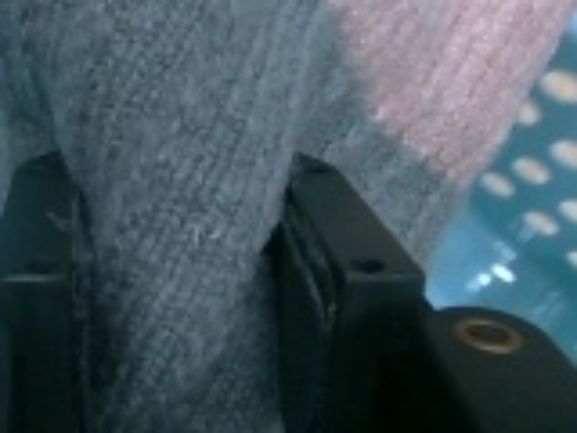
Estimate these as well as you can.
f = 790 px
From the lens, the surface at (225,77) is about 90 mm away.
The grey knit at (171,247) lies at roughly 89 mm from the camera.
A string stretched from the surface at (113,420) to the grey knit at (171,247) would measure 22 mm.
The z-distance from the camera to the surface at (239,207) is 92 mm.
